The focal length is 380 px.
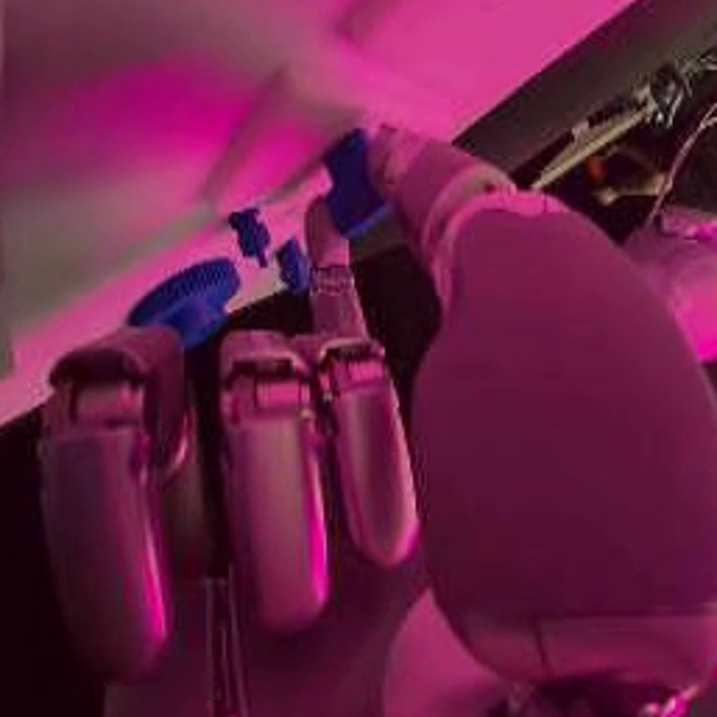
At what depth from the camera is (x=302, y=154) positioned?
0.125 meters

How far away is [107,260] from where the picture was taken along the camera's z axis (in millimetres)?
117

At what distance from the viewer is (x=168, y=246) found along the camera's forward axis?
140 mm

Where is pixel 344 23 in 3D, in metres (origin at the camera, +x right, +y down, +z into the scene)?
(-0.006, -0.068, 0.081)

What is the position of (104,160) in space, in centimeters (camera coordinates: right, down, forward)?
(-6.3, -3.6, 7.6)

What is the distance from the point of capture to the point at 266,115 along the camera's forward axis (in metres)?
0.095

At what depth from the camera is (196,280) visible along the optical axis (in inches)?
6.78

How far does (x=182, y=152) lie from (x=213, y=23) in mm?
38

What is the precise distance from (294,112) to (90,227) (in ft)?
0.217

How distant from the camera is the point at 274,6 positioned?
6.6cm

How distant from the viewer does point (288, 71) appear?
87 millimetres

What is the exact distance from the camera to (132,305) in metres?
0.168

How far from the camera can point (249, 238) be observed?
15.5cm

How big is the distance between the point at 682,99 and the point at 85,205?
4.639 feet

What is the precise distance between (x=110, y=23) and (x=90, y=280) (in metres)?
0.093

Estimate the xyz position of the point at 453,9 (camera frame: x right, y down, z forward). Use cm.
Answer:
(2.5, -8.0, 8.6)
